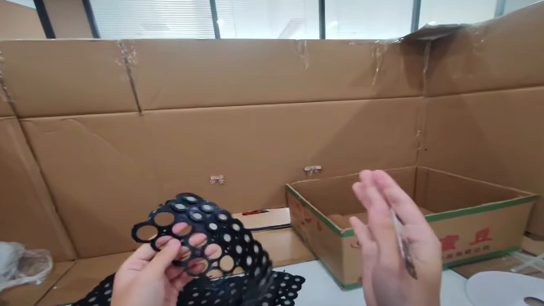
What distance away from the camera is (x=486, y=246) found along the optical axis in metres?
0.495

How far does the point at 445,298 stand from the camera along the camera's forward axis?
0.420 m

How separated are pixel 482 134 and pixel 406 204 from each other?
20.88 inches

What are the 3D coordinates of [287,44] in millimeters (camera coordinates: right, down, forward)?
(35, -310, 605)

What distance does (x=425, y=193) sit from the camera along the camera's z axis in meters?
0.742

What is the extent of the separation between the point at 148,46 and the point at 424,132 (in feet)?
2.364

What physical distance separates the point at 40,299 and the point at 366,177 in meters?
0.665

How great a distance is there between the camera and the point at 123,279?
20.9 cm

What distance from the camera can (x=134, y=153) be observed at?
1.889 feet

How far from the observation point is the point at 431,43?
66.8 cm

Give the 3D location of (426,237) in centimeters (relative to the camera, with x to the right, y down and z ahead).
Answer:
(10.6, 7.8, 17.3)

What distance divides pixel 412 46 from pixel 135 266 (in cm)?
79.3

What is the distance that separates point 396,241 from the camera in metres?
0.164

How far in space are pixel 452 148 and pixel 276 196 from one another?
1.527 feet

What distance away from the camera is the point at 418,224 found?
185 mm

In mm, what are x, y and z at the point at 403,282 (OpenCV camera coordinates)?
(79, 105, 149)

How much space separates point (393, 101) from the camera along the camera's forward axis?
2.290 ft
